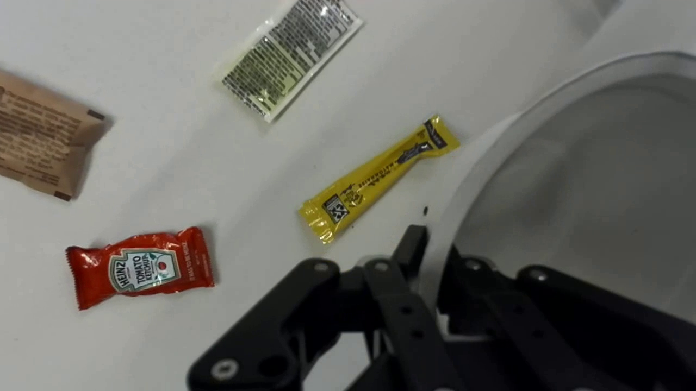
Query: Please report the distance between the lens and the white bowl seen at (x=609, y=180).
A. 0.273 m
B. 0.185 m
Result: B
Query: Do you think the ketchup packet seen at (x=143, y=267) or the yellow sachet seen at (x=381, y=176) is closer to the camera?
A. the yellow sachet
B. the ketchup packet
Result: B
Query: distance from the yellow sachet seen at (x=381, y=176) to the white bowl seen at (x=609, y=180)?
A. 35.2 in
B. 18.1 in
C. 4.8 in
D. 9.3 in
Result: C
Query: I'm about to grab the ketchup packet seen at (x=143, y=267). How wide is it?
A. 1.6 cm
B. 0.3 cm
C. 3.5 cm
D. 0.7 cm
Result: C
